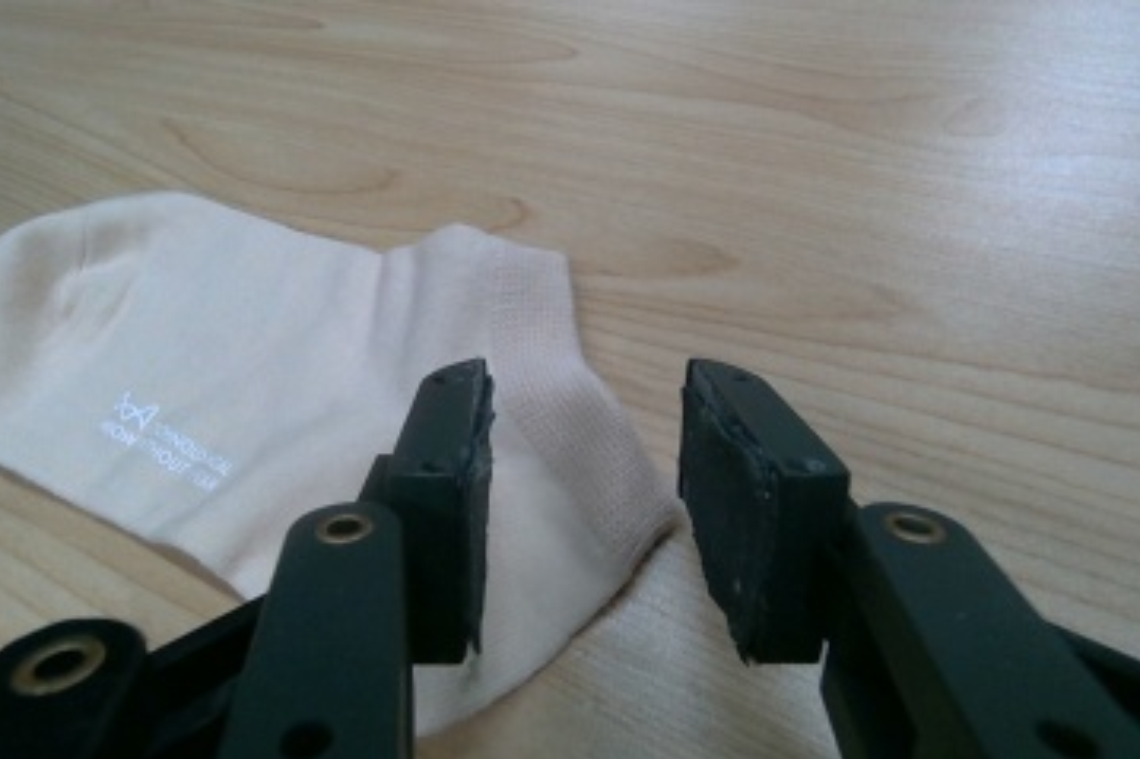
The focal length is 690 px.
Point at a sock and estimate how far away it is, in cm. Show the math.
Location: (207, 382)
Edges: (209, 570), (415, 246)
Apparent span = √((415 - 209)² + (570 - 246)²) = 384 px
True span ≈ 8.4 cm
Distance = focal length × true span / apparent span = 690 × 8.4 / 384 = 15.1 cm
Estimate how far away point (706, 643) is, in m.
0.11
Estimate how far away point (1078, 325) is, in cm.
12.4
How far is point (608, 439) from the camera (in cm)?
12.6
